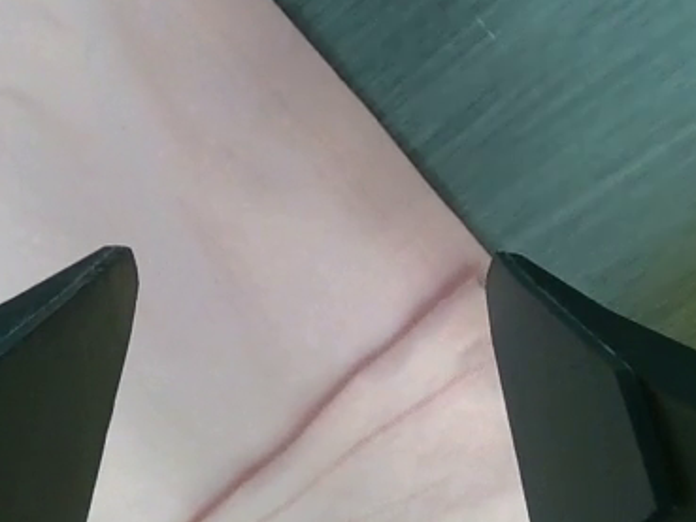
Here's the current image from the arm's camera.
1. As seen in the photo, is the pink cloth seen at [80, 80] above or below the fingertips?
above
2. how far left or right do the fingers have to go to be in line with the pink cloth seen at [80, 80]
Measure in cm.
7.5 cm to the left
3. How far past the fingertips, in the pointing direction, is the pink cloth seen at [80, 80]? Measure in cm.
9.6 cm
